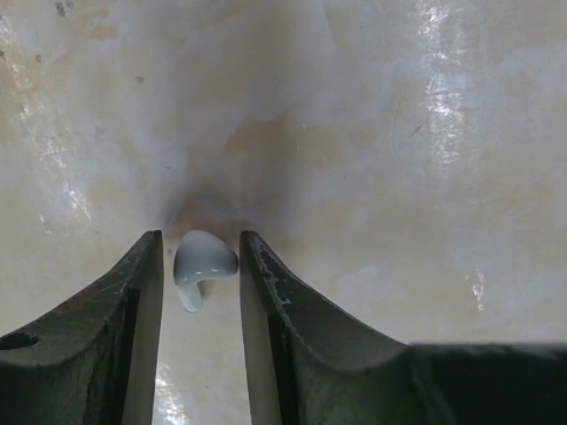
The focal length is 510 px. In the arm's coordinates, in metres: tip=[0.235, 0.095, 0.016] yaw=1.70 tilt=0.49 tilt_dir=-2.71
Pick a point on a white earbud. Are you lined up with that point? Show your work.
White earbud: pixel (206, 261)
Spot straight below the gripper: (201, 240)
Gap right in the image ≈ 0.002 m
Gap up in the image ≈ -0.005 m
Image right, in the arm's axes = (cos(yaw), sin(yaw)) = (cos(1.70), sin(1.70)) = (-0.129, 0.992)
Image up, in the arm's axes = (-sin(yaw), cos(yaw)) = (-0.992, -0.129)
Move = gap right × image right + gap up × image up = 0.002 × (-0.129, 0.992) + (-0.005) × (-0.992, -0.129) = (0.005, 0.003) m
New position = tip + move = (0.235, 0.095) + (0.005, 0.003) = (0.240, 0.098) m
Length of the move = √(0.005² + 0.003²) = 0.006 m
Lined up (within 0.02 m)? 0.006 < 0.02, so yes
